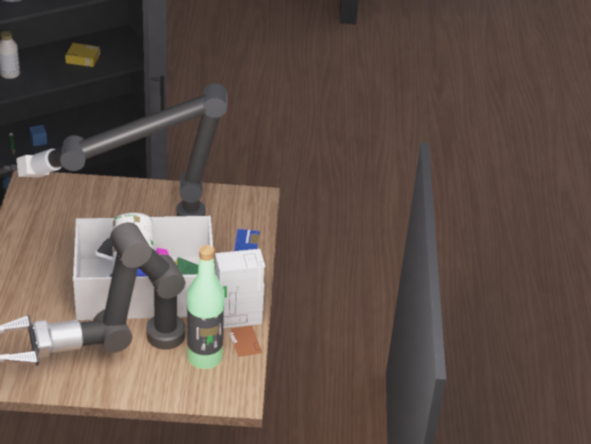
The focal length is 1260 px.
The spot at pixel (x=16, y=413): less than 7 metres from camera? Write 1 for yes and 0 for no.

1

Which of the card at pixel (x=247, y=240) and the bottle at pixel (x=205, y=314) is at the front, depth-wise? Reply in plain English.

Looking at the card at pixel (x=247, y=240) and the bottle at pixel (x=205, y=314), what sits nearer the lens is the bottle.

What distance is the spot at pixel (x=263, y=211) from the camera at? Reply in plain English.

Judging by eye, the spot at pixel (x=263, y=211) is 3.07 metres from the camera.

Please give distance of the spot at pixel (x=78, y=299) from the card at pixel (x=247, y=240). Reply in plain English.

The distance from the spot at pixel (x=78, y=299) to the card at pixel (x=247, y=240) is 0.46 metres.

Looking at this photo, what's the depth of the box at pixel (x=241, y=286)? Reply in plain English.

The range from the camera to the box at pixel (x=241, y=286) is 2.68 metres.

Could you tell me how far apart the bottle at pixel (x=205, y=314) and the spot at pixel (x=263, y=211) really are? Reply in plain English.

Measured point to point, the bottle at pixel (x=205, y=314) and the spot at pixel (x=263, y=211) are 0.57 metres apart.

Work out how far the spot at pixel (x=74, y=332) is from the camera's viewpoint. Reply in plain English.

The spot at pixel (x=74, y=332) appears at a camera distance of 2.54 metres.

